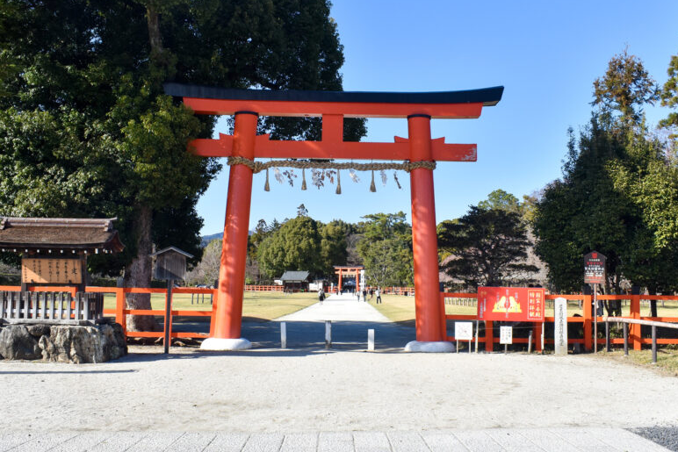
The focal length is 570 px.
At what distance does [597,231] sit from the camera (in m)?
14.7

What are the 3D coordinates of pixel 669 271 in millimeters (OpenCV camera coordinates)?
(8357, 1141, 14525)

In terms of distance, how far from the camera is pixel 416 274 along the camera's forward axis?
1291 centimetres

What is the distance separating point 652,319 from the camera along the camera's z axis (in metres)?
11.4

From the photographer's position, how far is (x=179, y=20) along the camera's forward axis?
16568mm

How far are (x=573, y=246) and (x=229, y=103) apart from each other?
979 centimetres

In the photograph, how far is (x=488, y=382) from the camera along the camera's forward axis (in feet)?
30.0

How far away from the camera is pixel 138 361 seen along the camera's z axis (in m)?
10.8

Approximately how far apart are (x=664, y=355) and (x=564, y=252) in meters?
4.32

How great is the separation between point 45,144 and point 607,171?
14343 millimetres

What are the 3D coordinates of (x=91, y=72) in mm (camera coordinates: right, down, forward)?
(-6176, -3840, 13857)

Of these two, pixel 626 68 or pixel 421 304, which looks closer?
pixel 421 304

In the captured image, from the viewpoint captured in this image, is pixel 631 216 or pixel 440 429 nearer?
pixel 440 429

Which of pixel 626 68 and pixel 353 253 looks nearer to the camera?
pixel 626 68

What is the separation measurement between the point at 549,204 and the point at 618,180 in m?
2.22

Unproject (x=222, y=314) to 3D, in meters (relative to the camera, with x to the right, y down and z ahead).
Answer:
(-2.58, 1.95, 12.59)

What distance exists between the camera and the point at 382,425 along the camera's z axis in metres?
6.34

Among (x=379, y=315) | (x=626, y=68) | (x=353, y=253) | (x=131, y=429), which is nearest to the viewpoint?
(x=131, y=429)

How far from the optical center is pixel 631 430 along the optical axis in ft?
19.9

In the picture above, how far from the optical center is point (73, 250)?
1132cm

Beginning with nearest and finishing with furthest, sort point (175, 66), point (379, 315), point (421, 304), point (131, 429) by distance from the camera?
point (131, 429)
point (421, 304)
point (175, 66)
point (379, 315)

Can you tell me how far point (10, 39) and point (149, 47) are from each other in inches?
143

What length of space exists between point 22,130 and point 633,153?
1566cm
